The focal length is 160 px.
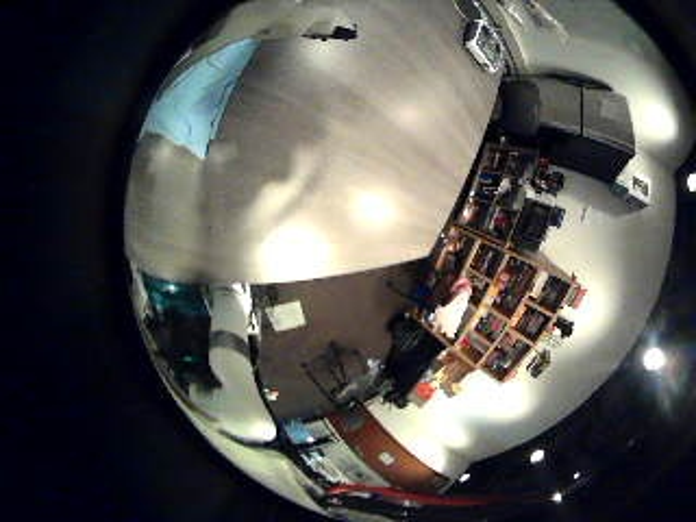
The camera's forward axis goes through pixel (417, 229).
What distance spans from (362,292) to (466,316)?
1.355m

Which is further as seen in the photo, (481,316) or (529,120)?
(481,316)

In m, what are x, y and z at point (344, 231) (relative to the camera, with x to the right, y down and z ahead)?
(-0.146, 0.004, 0.310)

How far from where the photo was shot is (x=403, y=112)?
294 mm

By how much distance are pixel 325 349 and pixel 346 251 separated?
1807 mm

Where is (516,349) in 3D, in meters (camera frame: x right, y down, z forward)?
(1.165, 1.406, 1.457)

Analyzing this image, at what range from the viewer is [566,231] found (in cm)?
147.5

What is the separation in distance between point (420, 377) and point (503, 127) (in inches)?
123.55

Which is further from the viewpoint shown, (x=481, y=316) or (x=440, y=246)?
(x=440, y=246)

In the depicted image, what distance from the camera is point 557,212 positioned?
1.306 meters

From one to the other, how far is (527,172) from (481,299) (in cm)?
169.9

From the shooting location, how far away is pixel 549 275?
1.426 m

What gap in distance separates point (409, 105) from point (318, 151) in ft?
0.698

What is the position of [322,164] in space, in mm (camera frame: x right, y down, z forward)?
(-157, -109, 235)

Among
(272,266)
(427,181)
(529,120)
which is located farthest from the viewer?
(529,120)

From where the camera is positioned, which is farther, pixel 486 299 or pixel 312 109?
pixel 486 299

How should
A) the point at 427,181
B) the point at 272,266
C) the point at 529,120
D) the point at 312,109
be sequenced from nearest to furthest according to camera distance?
the point at 312,109, the point at 272,266, the point at 427,181, the point at 529,120

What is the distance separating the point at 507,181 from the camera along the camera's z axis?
1.770 meters

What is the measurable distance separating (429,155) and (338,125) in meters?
0.232

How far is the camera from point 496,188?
1860 millimetres

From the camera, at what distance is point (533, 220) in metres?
1.474

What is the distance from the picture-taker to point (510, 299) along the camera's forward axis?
5.480 feet

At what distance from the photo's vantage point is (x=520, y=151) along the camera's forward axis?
158.8cm
